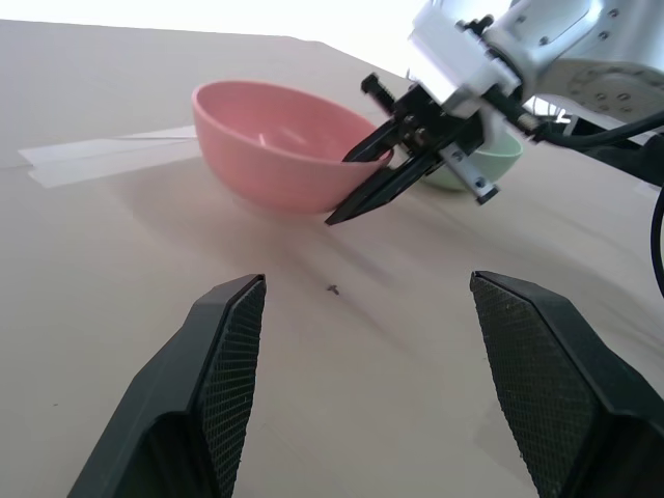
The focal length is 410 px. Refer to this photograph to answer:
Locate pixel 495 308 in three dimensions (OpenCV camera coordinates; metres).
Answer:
(0.036, 0.013, 0.090)

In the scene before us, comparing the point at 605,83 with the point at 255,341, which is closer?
the point at 255,341

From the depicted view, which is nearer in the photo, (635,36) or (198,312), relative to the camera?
(198,312)

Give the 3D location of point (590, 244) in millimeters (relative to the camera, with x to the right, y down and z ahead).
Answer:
(266, -7, 417)

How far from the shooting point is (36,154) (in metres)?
0.313

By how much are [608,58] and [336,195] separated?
18.1 centimetres

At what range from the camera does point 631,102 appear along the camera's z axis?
26.1 centimetres

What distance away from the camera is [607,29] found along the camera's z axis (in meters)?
0.239

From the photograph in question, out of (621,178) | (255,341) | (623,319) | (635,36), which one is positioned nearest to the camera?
(255,341)

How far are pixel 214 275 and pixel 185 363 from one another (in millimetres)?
190

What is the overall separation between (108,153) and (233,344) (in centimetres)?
32.6

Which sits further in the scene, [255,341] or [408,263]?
[408,263]

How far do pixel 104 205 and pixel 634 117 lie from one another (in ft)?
1.197

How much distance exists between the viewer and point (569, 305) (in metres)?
0.075

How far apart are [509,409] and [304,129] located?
30.2 cm

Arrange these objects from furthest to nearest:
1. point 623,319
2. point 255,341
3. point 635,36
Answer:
1. point 623,319
2. point 635,36
3. point 255,341

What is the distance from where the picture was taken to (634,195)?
589mm

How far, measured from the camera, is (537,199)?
479 mm

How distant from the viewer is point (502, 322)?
0.282 feet

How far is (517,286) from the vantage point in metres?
0.084

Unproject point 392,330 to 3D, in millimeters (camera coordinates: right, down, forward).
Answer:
(36, 48, 247)

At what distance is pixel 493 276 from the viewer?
94 mm

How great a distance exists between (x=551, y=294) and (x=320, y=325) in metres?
0.169
